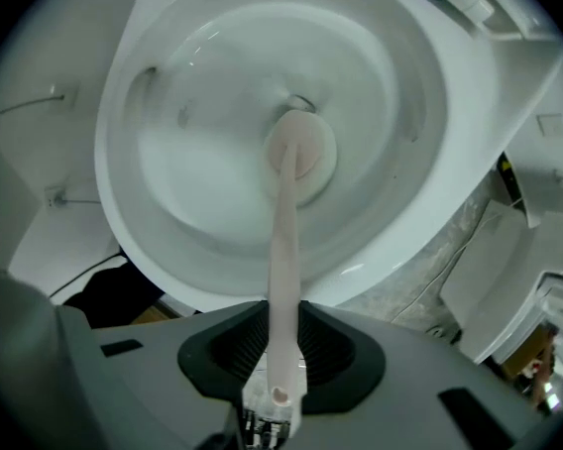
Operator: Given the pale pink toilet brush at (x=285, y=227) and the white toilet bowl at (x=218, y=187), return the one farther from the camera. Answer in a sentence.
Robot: I'd go with the white toilet bowl.
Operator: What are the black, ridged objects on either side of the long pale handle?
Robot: They are the gripper's finger pads.
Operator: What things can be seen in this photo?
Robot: A white bowl-shaped basin, a pale pink tool with a long handle and round head, a gripper with black pads, and some thin cables or pipes are in view.
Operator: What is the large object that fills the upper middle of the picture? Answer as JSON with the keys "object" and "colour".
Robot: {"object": "bowl-shaped basin", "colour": "white"}
